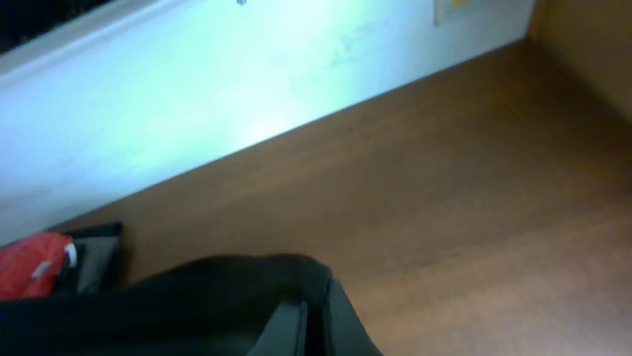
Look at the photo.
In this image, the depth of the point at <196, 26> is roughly 56 cm.
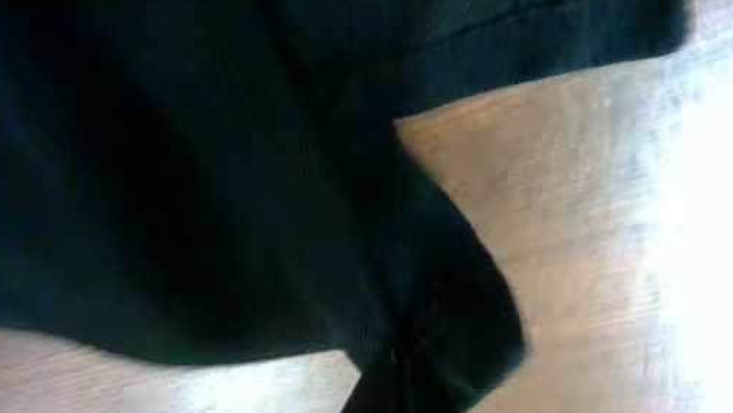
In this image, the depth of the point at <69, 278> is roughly 13 cm.
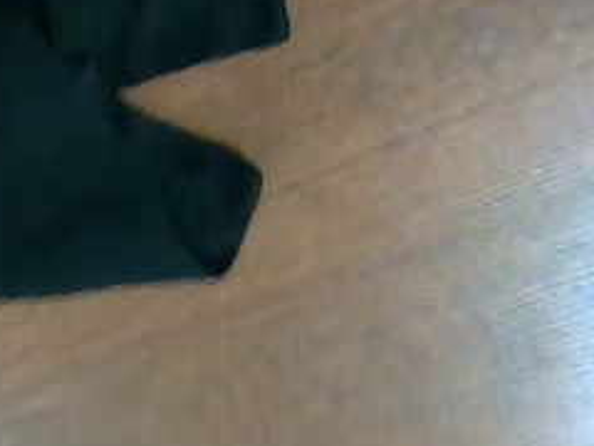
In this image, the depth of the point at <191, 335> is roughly 23 cm.
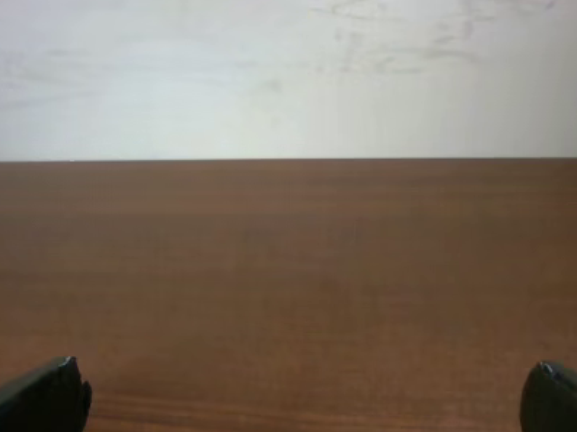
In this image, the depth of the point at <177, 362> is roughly 33 cm.
